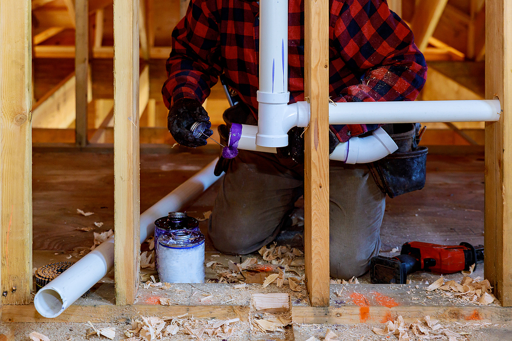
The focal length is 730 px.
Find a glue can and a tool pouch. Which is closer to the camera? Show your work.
Glue can: pixel (181, 257), depth: about 148.2 cm
Tool pouch: pixel (401, 162), depth: about 173.2 cm
Depths: 148.2 < 173.2
Closer: glue can
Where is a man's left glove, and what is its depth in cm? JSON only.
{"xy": [299, 145], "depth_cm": 150.3}
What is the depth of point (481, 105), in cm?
134.4
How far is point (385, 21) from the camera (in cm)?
158.6
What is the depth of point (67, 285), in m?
1.297
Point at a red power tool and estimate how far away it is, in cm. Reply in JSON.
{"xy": [424, 261], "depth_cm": 165.0}
